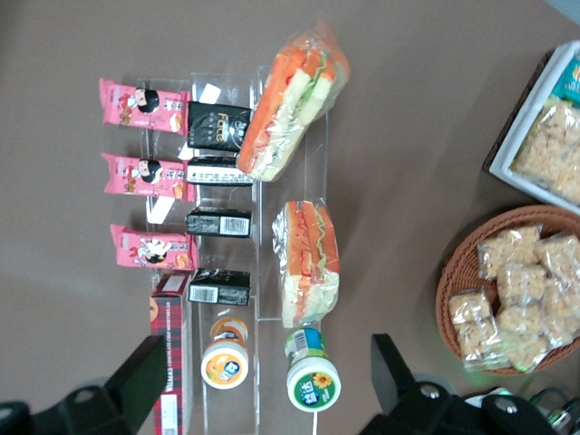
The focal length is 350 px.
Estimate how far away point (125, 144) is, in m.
0.51
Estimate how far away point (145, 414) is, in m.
0.12
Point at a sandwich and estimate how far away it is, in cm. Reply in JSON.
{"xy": [310, 261], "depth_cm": 31.7}
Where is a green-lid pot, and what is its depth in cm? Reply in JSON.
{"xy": [314, 380], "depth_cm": 35.3}
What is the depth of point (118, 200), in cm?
52.6
